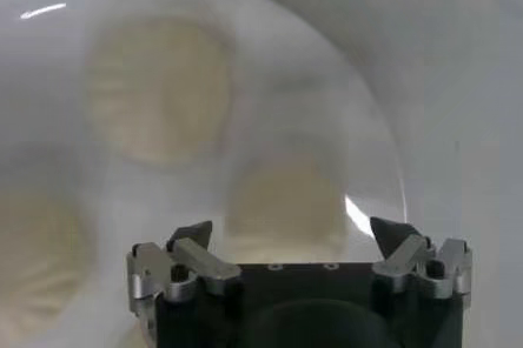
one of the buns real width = 81 mm
